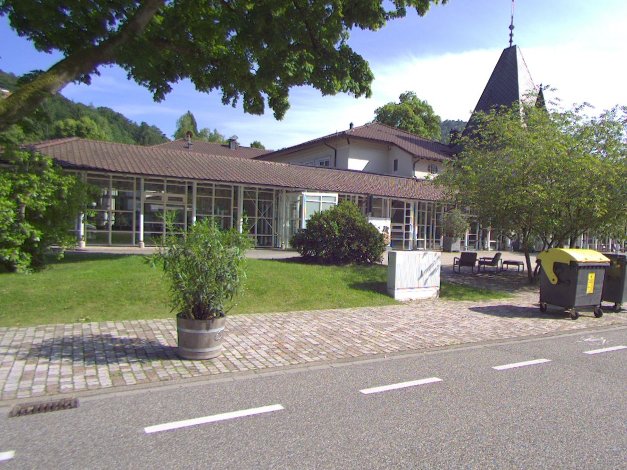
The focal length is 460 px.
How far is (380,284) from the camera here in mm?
11382

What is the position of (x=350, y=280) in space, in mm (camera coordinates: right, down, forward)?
(925, 1081, 11325)

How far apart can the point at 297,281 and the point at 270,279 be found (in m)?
0.63

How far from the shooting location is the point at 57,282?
906cm

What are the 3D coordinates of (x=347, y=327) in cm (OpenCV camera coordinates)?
(59, 148, 765)

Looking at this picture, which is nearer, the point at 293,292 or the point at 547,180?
the point at 293,292

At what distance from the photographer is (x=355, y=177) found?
30.6 m

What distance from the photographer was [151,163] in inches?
901

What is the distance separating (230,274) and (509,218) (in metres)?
10.8

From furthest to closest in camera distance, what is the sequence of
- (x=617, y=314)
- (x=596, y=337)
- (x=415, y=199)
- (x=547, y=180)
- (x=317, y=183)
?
1. (x=415, y=199)
2. (x=317, y=183)
3. (x=547, y=180)
4. (x=617, y=314)
5. (x=596, y=337)

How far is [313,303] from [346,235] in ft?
17.4

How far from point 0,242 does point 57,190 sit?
1505 mm

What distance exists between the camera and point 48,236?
10.9 metres

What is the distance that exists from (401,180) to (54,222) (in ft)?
82.9

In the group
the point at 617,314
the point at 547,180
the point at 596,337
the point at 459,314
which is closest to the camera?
the point at 596,337

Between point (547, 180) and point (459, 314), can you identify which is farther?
point (547, 180)

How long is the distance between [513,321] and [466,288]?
3.44 metres

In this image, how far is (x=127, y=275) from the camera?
31.9ft

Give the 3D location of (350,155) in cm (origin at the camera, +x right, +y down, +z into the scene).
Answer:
(300, -609, 3693)

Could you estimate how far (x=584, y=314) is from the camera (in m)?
9.60

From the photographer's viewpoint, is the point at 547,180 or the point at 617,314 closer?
the point at 617,314

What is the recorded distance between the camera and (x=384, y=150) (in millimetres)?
38482

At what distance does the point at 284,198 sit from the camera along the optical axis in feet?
86.3
